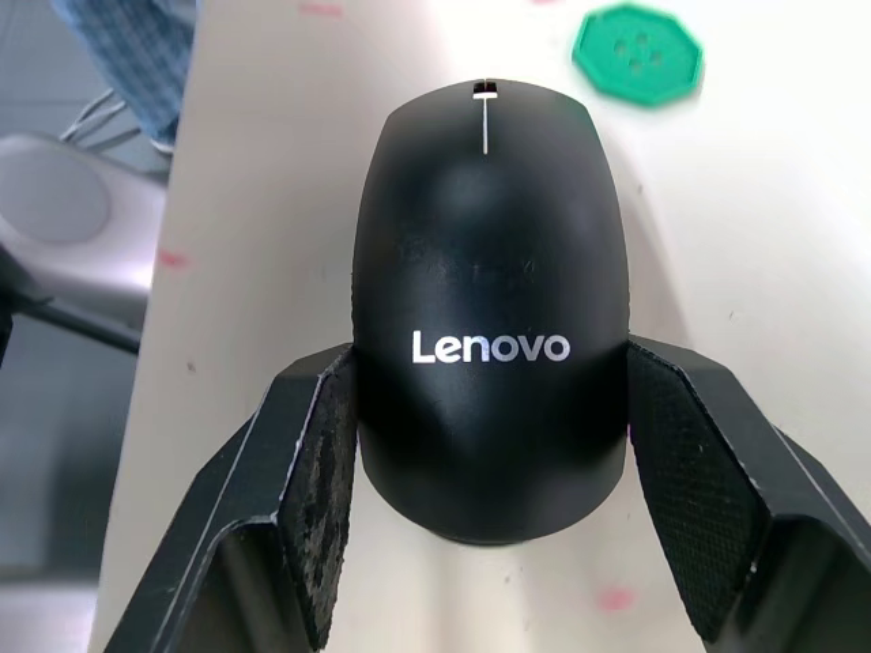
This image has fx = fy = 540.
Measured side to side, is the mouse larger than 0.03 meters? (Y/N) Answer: Y
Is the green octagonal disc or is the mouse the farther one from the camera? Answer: The green octagonal disc
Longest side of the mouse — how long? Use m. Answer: 0.091 meters
